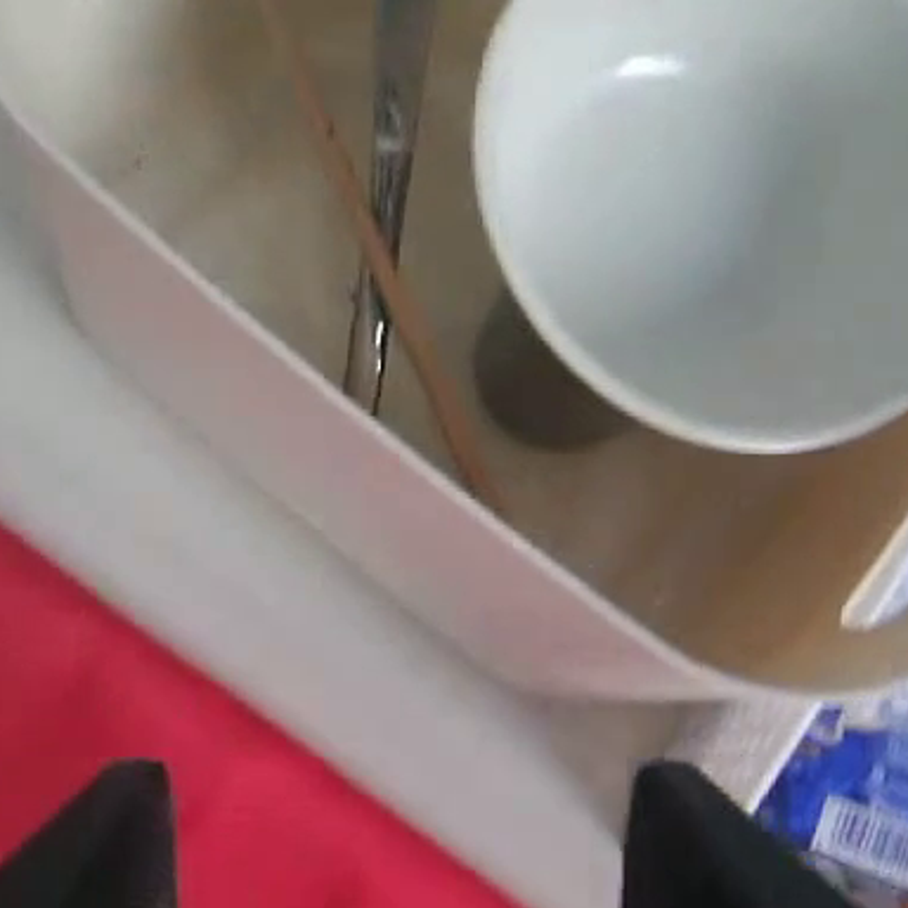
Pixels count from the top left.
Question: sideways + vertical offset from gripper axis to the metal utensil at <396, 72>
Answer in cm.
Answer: To center the metal utensil at <396, 72> on the tool axis, the gripper moves 0.1 centimetres right and 7.6 centimetres up.

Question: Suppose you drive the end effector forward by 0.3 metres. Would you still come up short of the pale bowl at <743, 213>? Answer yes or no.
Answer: No

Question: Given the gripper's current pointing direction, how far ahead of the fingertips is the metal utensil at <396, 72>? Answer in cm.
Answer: To be level with the metal utensil at <396, 72>, the gripper must still advance 22.2 centimetres.

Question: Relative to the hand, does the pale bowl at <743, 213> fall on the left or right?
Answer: With respect to the fingers, the pale bowl at <743, 213> is located on the right.

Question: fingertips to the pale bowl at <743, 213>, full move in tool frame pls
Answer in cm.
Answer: Using the gripper's own axes, the move from the fingertips to the pale bowl at <743, 213> is 8.6 centimetres right, 4.4 centimetres up and 19.3 centimetres forward.

